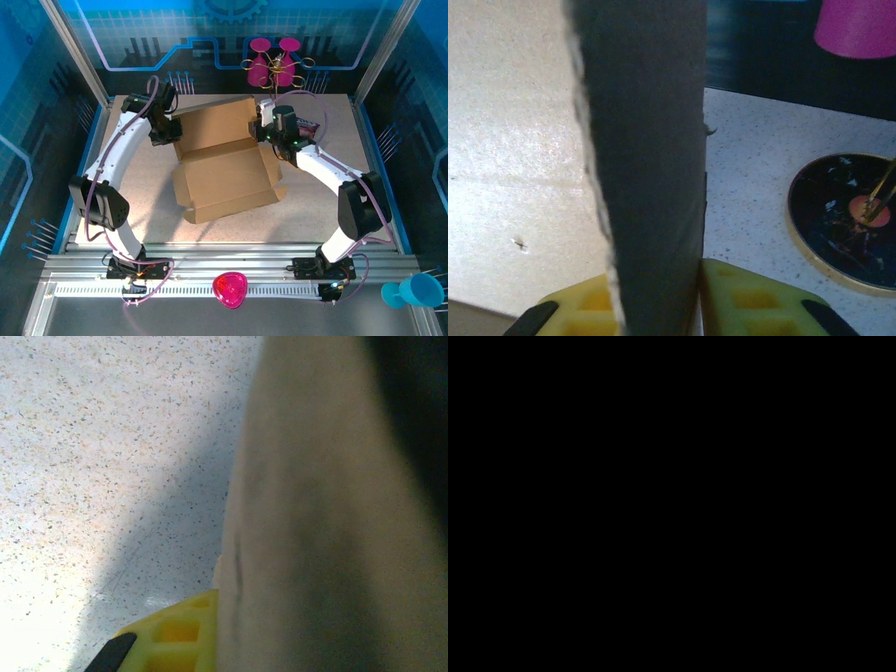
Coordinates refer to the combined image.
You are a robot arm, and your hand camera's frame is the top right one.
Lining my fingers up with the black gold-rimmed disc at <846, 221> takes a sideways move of 0.172 m right.
